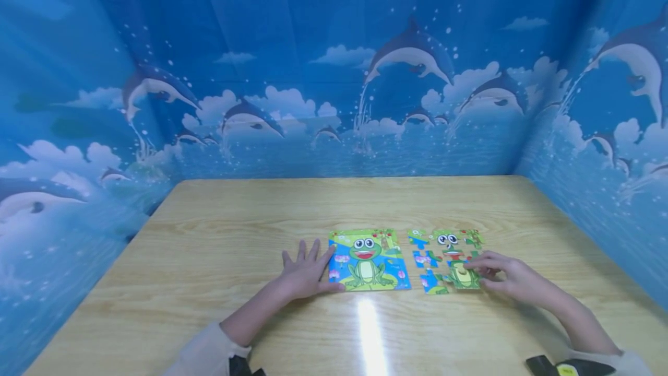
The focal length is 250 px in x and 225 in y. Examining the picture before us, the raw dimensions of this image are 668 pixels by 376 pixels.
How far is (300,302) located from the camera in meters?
0.44

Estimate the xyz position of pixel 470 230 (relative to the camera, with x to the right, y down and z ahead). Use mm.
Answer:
(304, 104, 555)

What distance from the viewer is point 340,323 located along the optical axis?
401mm

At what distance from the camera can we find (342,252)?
0.51 metres

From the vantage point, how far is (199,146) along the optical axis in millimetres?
661

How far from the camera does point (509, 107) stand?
1.952 feet

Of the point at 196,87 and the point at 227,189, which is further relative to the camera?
the point at 227,189

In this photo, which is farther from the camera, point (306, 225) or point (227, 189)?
point (227, 189)

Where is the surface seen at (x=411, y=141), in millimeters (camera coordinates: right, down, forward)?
(201, -136, 645)

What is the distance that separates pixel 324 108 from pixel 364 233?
331mm

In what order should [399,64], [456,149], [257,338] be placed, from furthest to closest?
[456,149]
[399,64]
[257,338]

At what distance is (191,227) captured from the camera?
1.887 feet

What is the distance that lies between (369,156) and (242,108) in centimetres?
34.5

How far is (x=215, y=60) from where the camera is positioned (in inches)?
21.00

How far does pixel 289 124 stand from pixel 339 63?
0.620 feet

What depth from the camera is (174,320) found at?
413 millimetres

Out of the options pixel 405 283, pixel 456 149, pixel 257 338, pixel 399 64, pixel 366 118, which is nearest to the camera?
pixel 257 338

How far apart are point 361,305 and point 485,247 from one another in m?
0.30

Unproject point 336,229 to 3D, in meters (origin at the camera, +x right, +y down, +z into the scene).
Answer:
(0.004, 0.103, 0.564)

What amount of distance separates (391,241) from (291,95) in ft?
1.40

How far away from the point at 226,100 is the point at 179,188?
1.008 ft

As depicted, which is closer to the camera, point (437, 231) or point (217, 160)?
point (437, 231)

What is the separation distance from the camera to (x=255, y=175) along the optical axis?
0.71 meters
